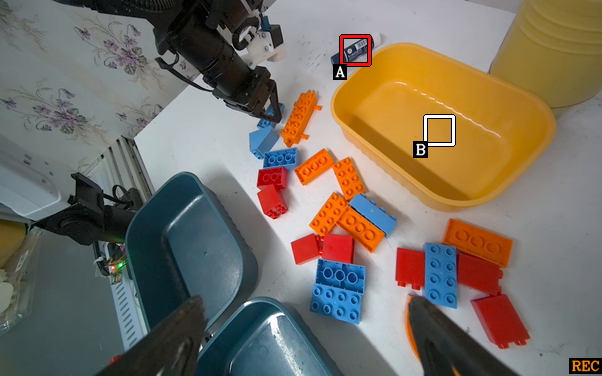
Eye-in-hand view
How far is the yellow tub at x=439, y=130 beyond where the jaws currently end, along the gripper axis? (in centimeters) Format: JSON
{"value_cm": 25.7}
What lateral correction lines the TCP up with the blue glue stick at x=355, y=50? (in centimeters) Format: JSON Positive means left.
{"left_cm": -10.5}
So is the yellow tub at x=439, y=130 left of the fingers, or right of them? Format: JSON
{"value": "right"}
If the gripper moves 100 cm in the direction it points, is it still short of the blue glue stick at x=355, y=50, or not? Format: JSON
{"value": false}
